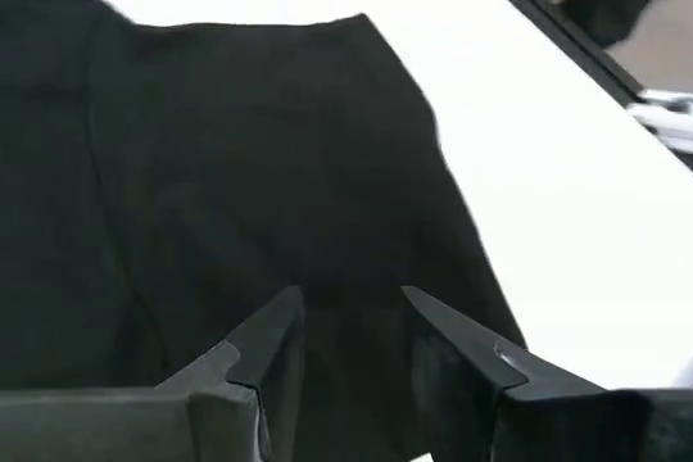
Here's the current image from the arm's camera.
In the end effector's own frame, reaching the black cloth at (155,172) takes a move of 83 millimeters to the left, 17 millimeters up and 94 millimeters forward.
